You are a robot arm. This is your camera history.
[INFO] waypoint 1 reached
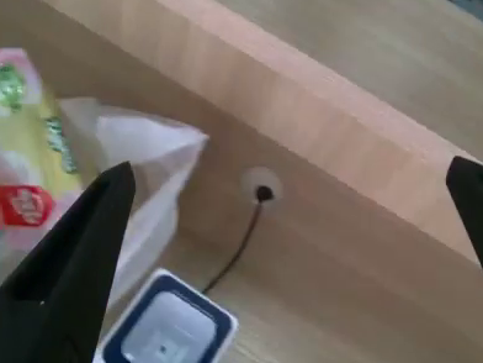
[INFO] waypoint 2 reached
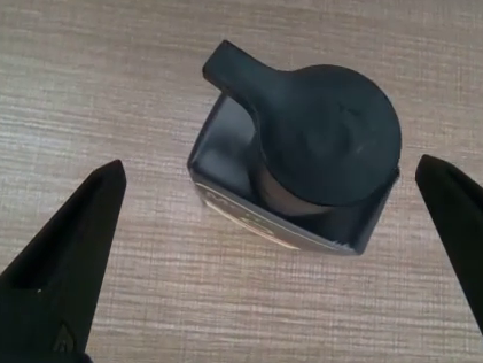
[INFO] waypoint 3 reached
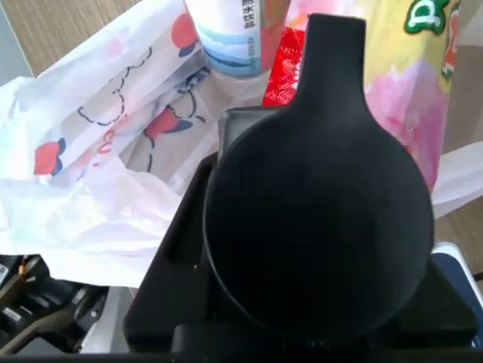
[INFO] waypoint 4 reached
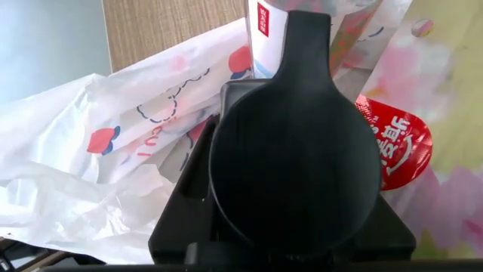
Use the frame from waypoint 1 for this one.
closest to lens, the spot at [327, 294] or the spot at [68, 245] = The spot at [68, 245]
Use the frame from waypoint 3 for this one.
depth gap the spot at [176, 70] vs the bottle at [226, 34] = 8.8 centimetres
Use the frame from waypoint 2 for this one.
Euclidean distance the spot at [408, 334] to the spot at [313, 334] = 5.4 centimetres
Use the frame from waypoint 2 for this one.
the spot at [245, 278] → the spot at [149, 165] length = 8.3 centimetres
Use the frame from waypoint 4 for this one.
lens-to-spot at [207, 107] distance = 22.4 centimetres
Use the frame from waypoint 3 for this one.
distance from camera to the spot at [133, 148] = 26.1 centimetres
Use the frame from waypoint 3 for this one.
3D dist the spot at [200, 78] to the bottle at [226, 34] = 10.2 centimetres
